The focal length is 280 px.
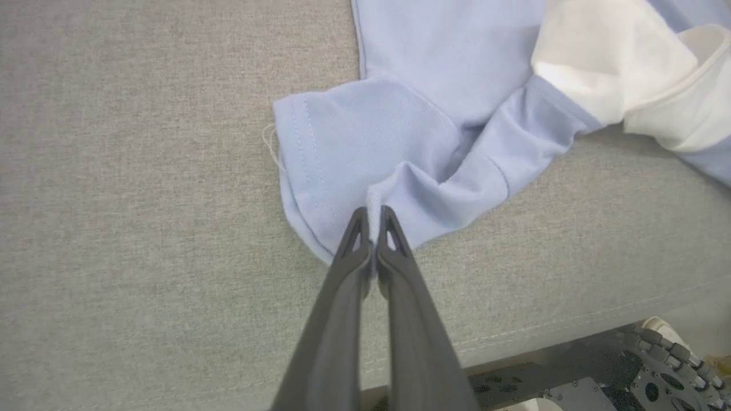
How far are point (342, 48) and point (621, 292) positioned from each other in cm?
24.9

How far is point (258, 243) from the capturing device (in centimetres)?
14.7

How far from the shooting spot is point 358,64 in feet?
0.560

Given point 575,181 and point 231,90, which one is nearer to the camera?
point 231,90

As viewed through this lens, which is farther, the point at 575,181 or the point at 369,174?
the point at 575,181

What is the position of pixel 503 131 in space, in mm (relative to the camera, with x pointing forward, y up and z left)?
(154, 36, -77)

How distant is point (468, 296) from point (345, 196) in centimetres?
9.5

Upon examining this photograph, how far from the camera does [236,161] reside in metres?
0.151

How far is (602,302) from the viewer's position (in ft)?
0.596

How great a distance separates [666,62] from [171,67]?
28.1cm

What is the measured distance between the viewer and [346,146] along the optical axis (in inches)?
5.92

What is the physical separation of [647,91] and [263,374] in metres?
0.259

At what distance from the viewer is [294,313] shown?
14.6 centimetres

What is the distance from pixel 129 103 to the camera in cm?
14.8

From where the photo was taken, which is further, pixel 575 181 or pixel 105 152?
pixel 575 181

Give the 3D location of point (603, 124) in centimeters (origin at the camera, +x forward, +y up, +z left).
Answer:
(15.3, 4.1, -13.6)

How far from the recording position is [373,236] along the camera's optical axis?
8.7 cm

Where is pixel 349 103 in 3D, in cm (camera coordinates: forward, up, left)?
(15.2, 5.1, 0.8)

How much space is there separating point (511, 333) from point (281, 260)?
0.145m

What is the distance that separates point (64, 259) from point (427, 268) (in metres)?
0.188

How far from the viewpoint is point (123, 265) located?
135 mm
